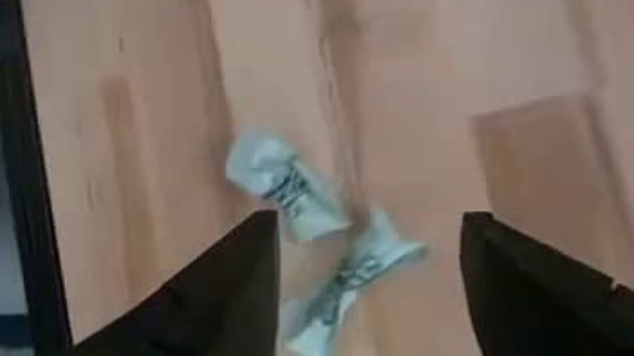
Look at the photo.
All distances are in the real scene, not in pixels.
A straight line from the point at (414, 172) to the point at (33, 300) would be 17 cm long.
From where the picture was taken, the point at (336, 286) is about 21 cm away.
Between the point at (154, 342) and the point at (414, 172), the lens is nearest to the point at (154, 342).
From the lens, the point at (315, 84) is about 21 cm away.
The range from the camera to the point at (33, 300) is 26 cm.
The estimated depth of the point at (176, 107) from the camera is 23 cm.
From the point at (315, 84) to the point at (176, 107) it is 6 cm.
